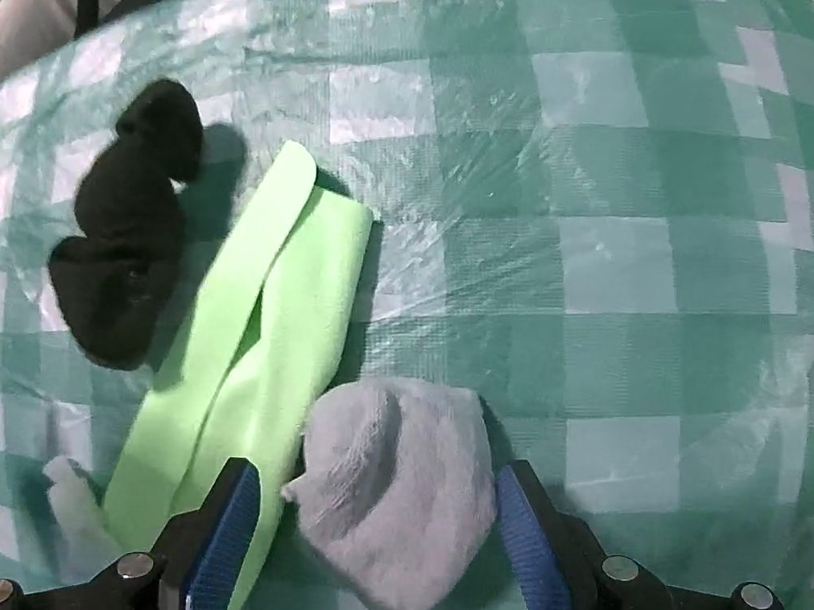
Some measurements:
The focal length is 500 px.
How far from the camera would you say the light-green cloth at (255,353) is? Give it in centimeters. 14.6 cm
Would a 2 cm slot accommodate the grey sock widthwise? No
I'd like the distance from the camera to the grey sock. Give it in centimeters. 10.6 cm
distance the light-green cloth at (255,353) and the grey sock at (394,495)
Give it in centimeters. 6.4 cm
